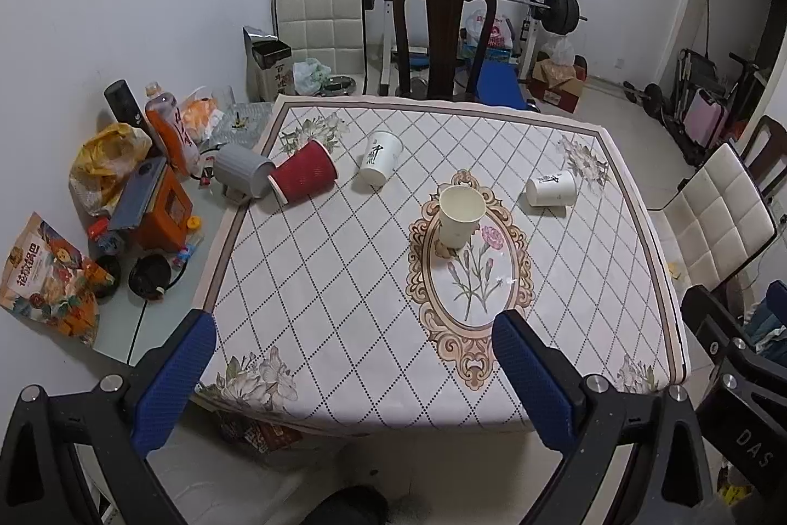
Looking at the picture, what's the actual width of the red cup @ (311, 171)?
3.2 inches
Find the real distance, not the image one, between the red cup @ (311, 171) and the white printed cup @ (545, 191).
17.1 inches
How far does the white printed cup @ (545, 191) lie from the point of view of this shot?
21.6 inches
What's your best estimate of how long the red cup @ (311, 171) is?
4.7 inches
